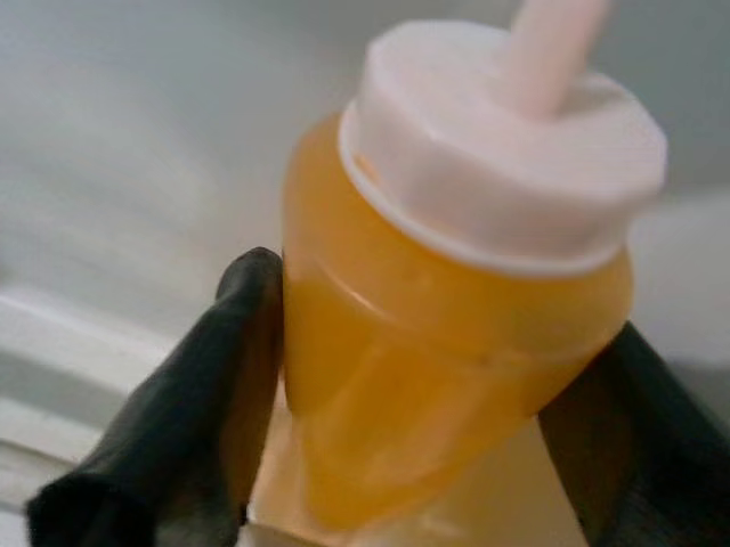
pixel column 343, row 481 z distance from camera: 8.4 centimeters
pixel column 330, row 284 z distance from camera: 6.0 centimeters
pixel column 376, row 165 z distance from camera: 6.0 centimeters
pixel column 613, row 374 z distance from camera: 6.2 centimeters
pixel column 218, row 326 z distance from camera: 6.3 centimeters
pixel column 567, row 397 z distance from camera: 6.6 centimeters
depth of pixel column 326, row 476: 8.5 centimeters
